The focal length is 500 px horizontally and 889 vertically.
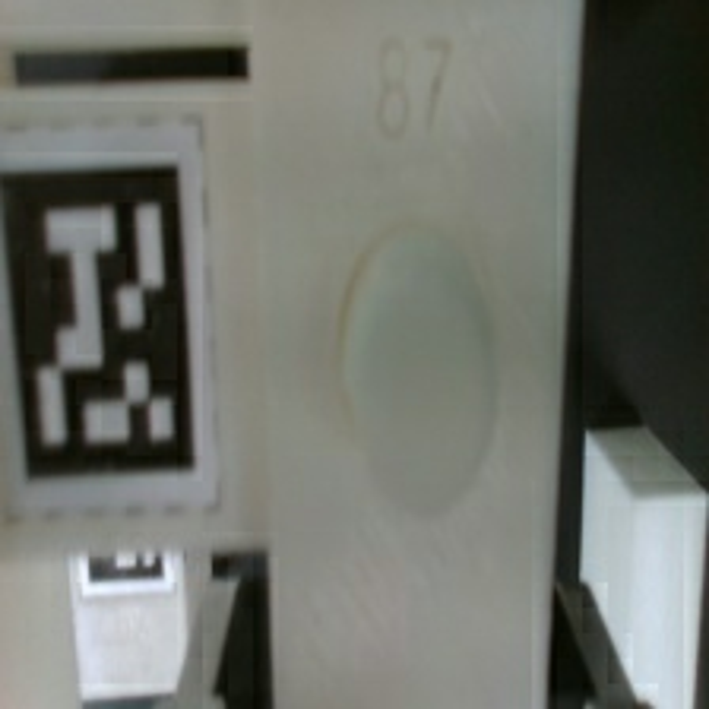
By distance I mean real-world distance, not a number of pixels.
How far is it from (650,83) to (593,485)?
0.233 ft

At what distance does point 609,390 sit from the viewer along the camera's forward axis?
16.3 cm

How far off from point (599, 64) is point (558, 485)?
0.247ft

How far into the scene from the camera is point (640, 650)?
141 millimetres

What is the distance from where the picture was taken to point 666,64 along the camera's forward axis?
150 millimetres

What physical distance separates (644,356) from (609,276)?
0.02m

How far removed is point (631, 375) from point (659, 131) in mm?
43

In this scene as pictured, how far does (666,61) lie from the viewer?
15.0cm

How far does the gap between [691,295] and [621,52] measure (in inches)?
1.96

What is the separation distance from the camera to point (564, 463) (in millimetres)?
166

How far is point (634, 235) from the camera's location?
6.17 inches

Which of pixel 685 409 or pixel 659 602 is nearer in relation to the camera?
pixel 659 602

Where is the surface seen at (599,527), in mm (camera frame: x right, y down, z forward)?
(74, 31, 156)

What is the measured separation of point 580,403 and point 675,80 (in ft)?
0.20

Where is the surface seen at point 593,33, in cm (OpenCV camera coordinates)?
(6.9, -5.3, 14.8)

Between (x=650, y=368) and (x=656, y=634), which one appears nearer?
(x=656, y=634)

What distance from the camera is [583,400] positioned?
16.3 centimetres

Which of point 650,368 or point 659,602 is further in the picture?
point 650,368

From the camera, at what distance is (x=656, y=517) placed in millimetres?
136

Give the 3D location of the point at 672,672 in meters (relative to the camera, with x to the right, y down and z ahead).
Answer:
(0.089, 0.052, 0.142)

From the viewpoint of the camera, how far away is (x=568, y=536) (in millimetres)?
169
